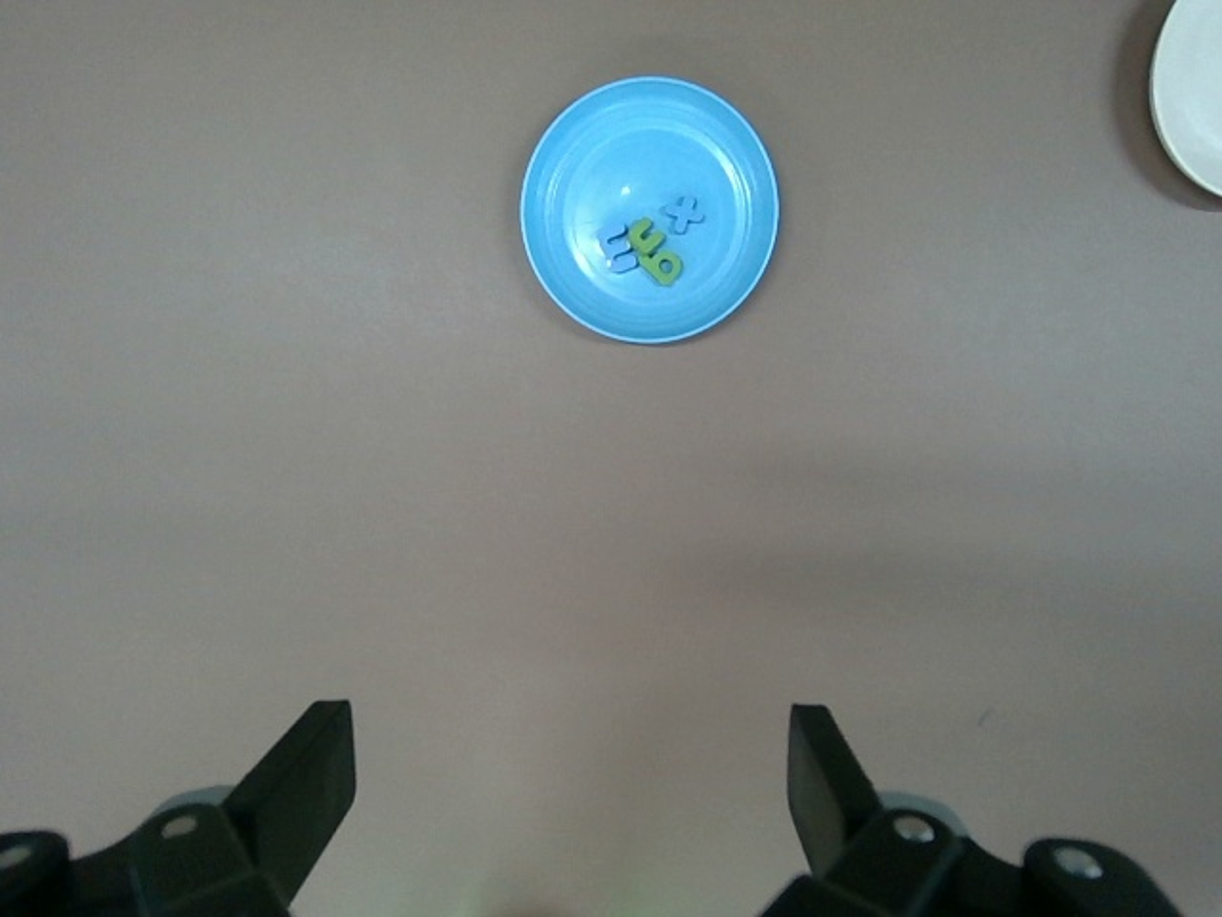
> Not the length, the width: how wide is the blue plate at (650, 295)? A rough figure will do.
Probably around 20 centimeters.
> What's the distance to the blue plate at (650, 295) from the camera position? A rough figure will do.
The camera is 60 centimeters from the blue plate at (650, 295).
